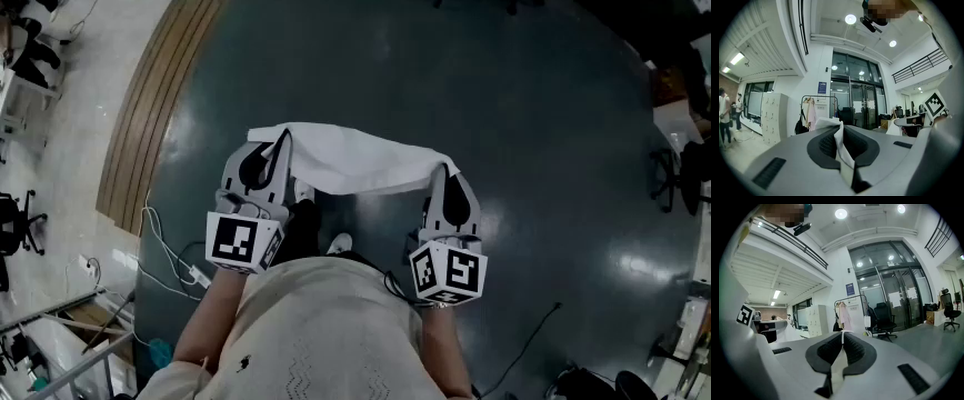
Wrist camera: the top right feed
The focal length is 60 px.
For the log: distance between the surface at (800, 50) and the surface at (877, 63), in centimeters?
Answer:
roughly 512.2 cm
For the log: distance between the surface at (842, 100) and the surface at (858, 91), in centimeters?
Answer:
roughly 95.7 cm
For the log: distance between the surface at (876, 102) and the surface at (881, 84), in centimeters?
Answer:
roughly 153.9 cm
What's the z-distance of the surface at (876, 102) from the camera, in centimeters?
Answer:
Roughly 308.4 cm.
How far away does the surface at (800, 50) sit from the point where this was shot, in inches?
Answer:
I'd estimate 44.3 in.
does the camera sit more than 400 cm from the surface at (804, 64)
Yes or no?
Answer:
No
